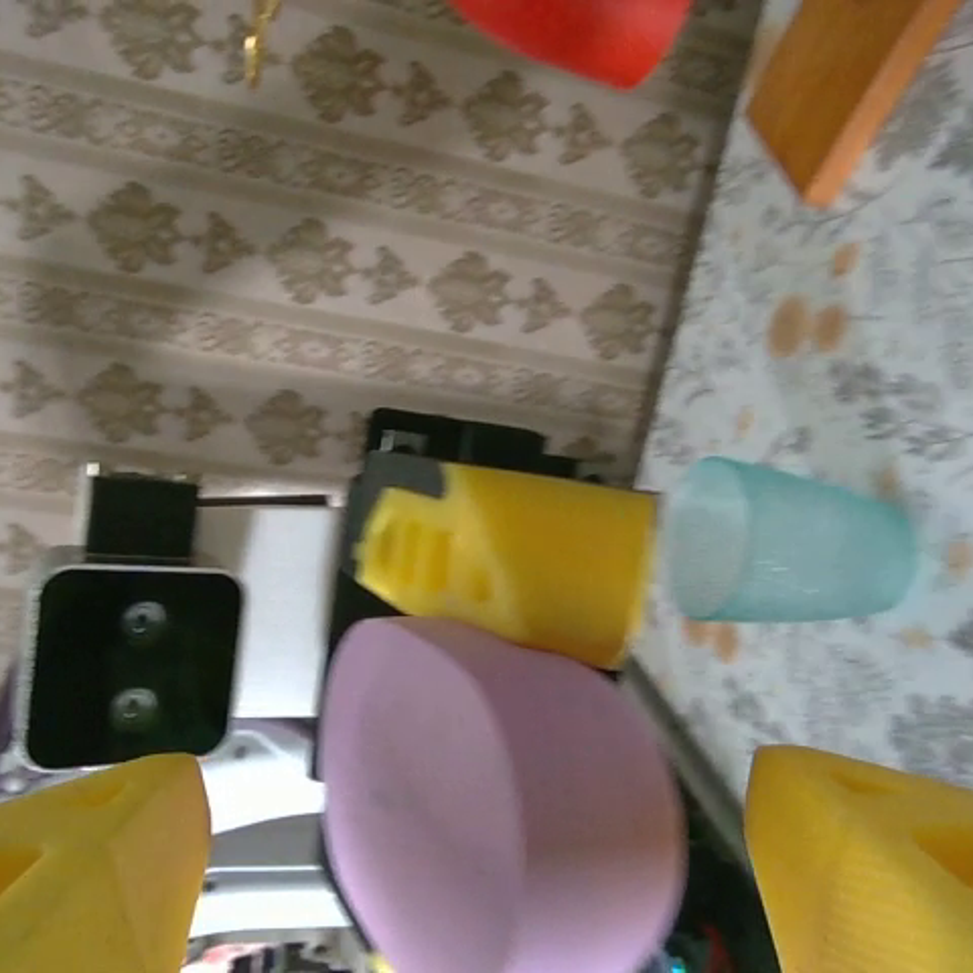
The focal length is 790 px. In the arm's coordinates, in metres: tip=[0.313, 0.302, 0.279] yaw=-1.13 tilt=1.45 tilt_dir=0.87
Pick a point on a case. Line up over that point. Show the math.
Case: at (491, 801)
Spot straight below the gripper: (478, 787)
Error right in the image ≈ 0.013 m
Error up in the image ≈ -0.006 m
Image right, in the arm's axes = (cos(yaw), sin(yaw)) = (cos(-1.13), sin(-1.13)) = (0.427, -0.904)
Image up, in the arm's axes = (-sin(yaw), cos(yaw)) = (0.904, 0.427)
Move = error right * image right + error up * image up = 0.013 * (0.427, -0.904) + (-0.006) * (0.904, 0.427) = (0.000, -0.014) m
Target = tip + move = (0.313, 0.302) + (0.000, -0.014) = (0.313, 0.288) m
Length of the move = sqrt(0.000^2 + (-0.014)^2) = 0.014 m
Lined up already (within 0.02 m)? 0.014 < 0.02, so yes
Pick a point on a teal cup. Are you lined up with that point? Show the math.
Teal cup: at (787, 566)
Spot straight below the gripper: (478, 787)
Error right in the image ≈ -0.144 m (measured parallel to the ground, though from here the point appears right of the landing spot)
Error up in the image ≈ 0.156 m
Image right, in the arm's axes = (cos(yaw), sin(yaw)) = (cos(-1.13), sin(-1.13)) = (0.427, -0.904)
Image up, in the arm's axes = (-sin(yaw), cos(yaw)) = (0.904, 0.427)
Move = error right * image right + error up * image up = -0.144 * (0.427, -0.904) + 0.156 * (0.904, 0.427) = (0.080, 0.197) m
Target = tip + move = (0.313, 0.302) + (0.080, 0.197) = (0.393, 0.499) m
Length of the move = sqrt(0.080^2 + 0.197^2) = 0.213 m
Lined up (within 0.02 m)? 0.213 >= 0.02, so no
